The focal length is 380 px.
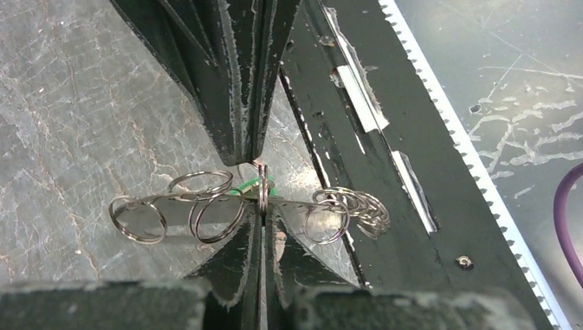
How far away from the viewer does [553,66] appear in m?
0.343

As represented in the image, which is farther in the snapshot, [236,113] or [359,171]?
[359,171]

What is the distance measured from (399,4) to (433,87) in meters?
0.094

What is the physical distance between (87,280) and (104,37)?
0.237m

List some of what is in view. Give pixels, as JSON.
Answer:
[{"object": "keyring", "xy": [200, 195]}]

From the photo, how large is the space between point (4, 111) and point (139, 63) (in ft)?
0.455

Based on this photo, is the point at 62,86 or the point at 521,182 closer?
the point at 521,182

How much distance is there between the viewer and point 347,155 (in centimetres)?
32.4

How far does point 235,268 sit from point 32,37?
415 mm

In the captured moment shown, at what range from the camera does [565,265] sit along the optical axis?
0.958ft

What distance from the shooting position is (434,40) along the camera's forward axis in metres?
0.356

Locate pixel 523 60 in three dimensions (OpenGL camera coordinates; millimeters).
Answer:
(207, 94, -346)

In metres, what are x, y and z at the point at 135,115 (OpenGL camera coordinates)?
(-0.146, 0.046, -0.340)

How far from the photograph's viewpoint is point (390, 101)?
1.101 feet

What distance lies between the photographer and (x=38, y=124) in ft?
1.113

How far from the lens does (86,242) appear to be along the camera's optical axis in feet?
0.997

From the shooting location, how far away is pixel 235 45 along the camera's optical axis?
0.103 meters

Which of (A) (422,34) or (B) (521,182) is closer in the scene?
(B) (521,182)
